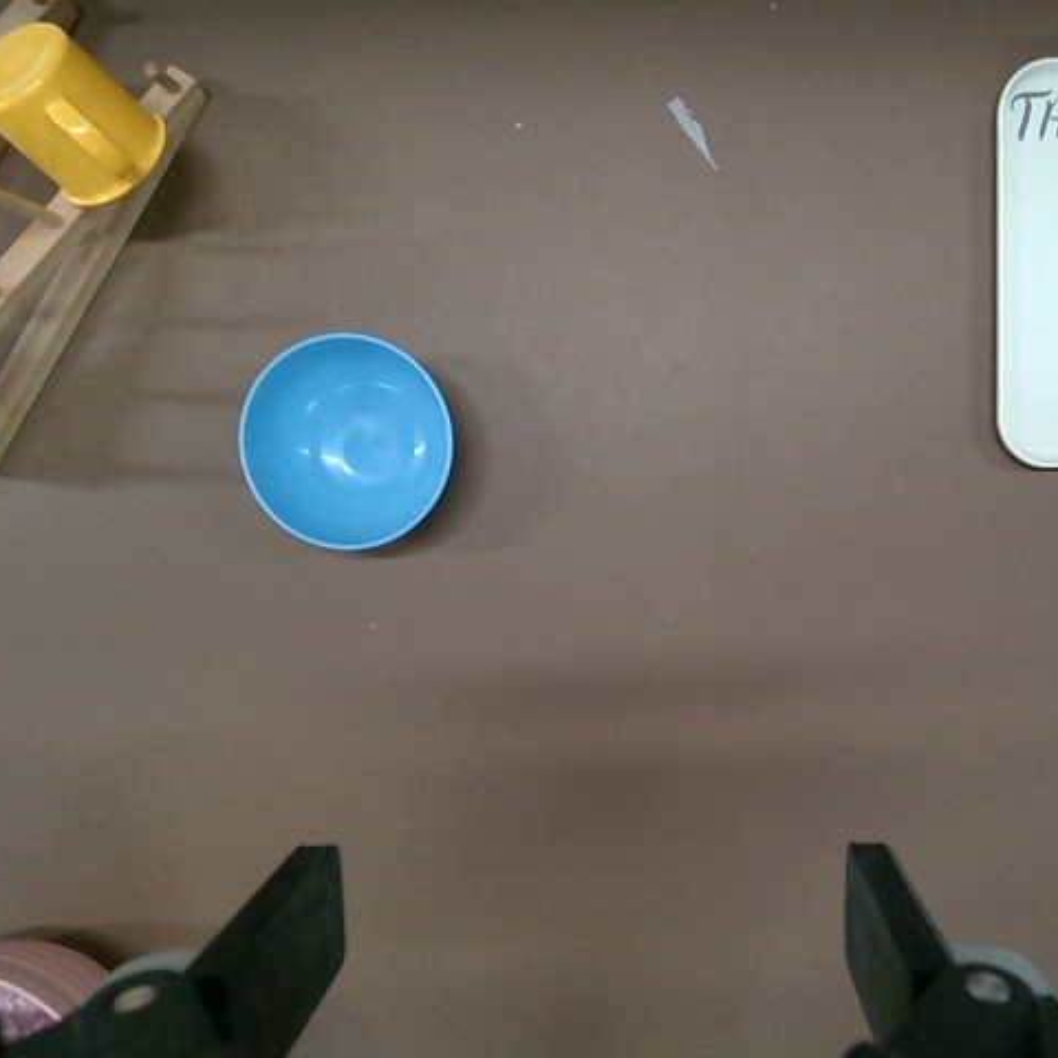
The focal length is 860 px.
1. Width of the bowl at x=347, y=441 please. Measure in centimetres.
Best guess: 13.3 centimetres.
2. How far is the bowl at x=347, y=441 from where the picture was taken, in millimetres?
Depth: 568 millimetres.
